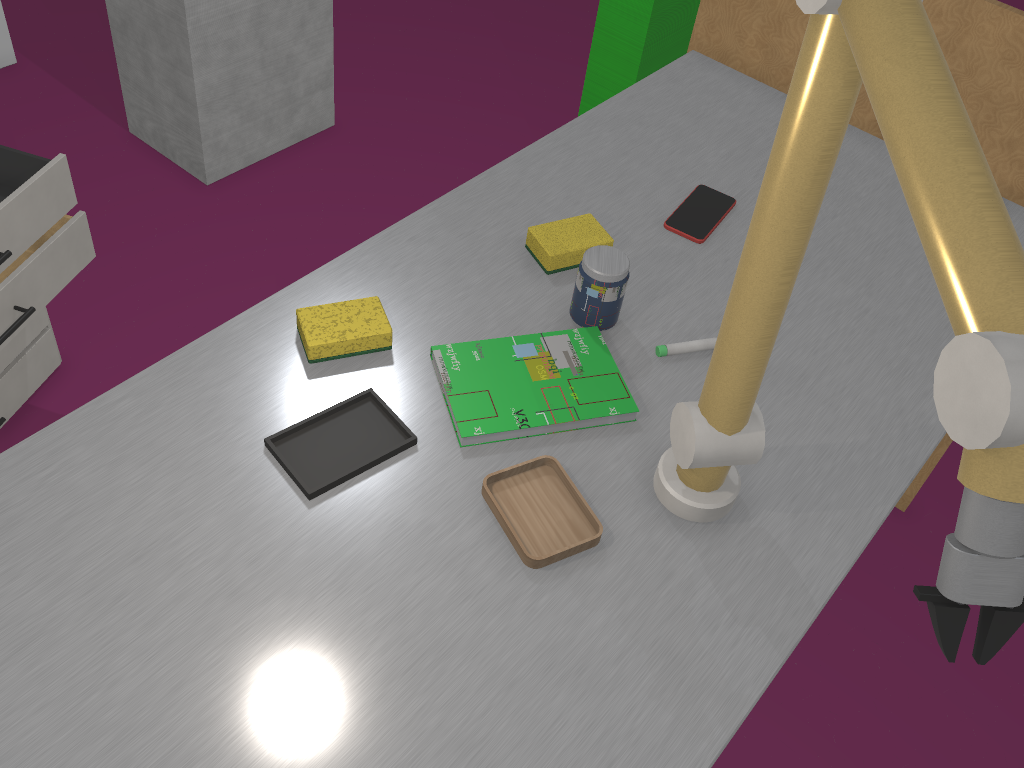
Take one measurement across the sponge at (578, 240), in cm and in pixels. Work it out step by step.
Actual size ≈ 12.1 cm
Edge pixels: (530, 252), (607, 233)
Size in the image = √((607 − 530)² + (252 − 233)²) = 79 px
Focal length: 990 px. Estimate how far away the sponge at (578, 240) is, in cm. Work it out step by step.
Distance from the camera = focal length × actual size ÷ size in the image = 990 × 12.1 ÷ 79 = 151.6 cm
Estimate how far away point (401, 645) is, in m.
1.021
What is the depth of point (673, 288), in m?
1.474
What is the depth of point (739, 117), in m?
1.844
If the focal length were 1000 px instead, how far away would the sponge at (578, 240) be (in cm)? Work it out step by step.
Distance from the camera = focal length × actual size ÷ size in the image = 1000 × 12.1 ÷ 79 = 153.2 cm
